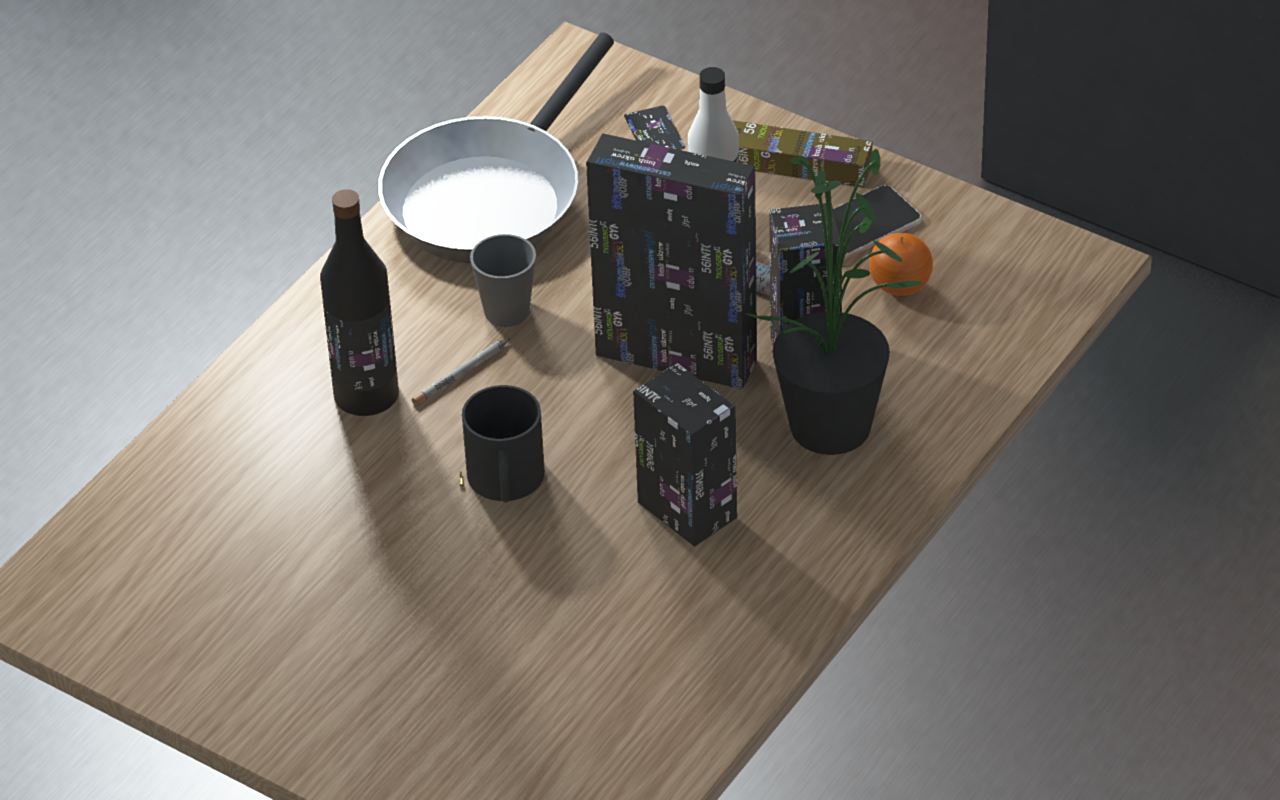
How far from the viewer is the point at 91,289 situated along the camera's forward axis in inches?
238.86

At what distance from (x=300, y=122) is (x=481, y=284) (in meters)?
1.731

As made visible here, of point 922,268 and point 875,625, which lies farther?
point 875,625

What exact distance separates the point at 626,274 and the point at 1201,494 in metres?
1.427

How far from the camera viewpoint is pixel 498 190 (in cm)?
487.2

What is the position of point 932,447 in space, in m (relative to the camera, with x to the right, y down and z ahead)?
(0.331, 0.054, 4.545)

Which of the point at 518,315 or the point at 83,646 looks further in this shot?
the point at 518,315

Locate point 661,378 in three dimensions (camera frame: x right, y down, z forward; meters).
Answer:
(0.023, -0.023, 4.384)

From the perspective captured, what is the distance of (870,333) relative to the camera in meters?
4.510

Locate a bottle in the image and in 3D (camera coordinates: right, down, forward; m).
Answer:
[358,316], at (-0.316, -0.094, 4.497)

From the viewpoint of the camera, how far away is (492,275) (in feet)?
15.474

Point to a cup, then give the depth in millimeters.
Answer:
(504, 277), 4637 millimeters

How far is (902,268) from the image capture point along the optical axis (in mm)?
4676

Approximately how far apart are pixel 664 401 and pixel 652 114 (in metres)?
0.707

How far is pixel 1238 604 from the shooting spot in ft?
18.192

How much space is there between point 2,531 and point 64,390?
11.45 inches

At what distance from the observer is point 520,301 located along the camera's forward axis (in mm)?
4679

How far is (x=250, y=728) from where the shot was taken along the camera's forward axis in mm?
4275

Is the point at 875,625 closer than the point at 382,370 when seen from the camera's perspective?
No
